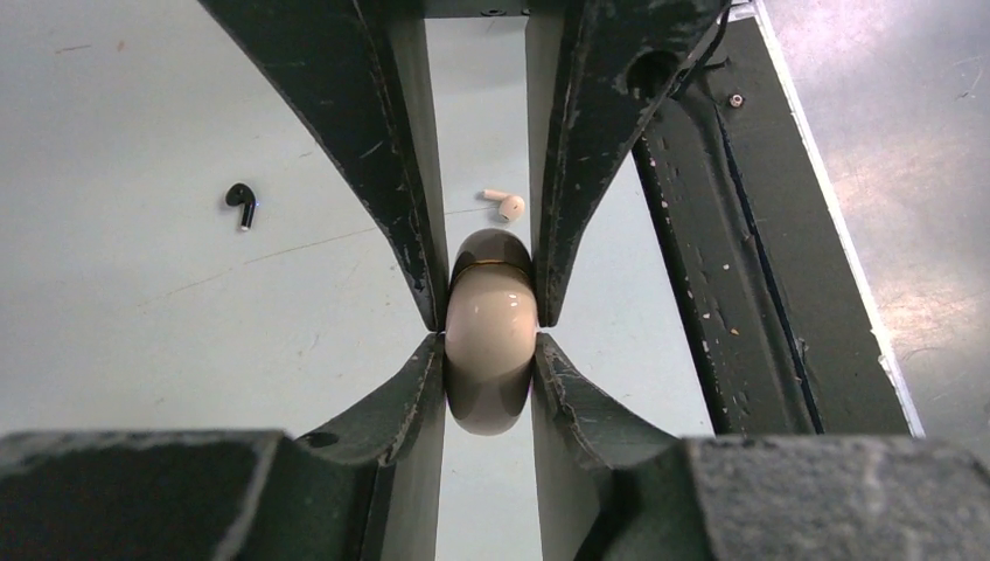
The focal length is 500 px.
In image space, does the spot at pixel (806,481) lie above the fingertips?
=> no
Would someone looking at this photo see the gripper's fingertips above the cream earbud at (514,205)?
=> no
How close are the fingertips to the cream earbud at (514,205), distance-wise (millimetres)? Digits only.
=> 209
